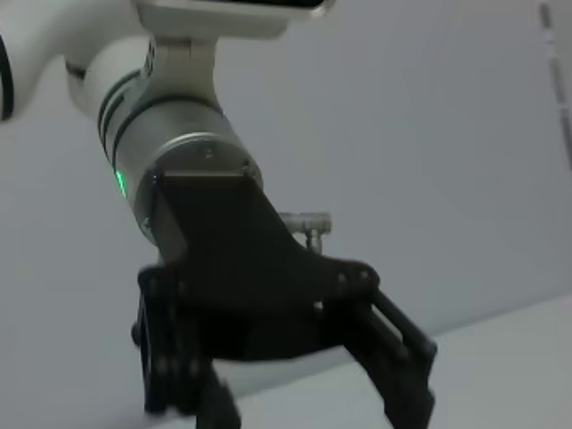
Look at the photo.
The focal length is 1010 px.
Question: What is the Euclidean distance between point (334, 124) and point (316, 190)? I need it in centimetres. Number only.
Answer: 6.1

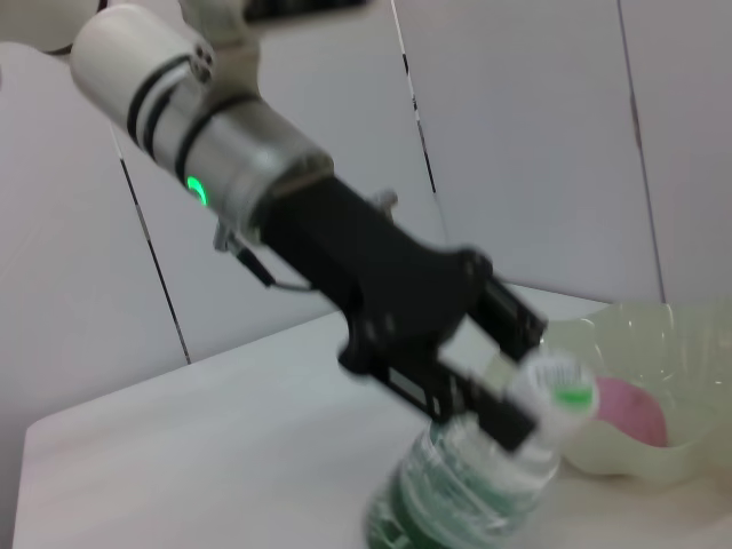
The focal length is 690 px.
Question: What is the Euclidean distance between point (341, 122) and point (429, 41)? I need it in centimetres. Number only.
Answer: 15.5

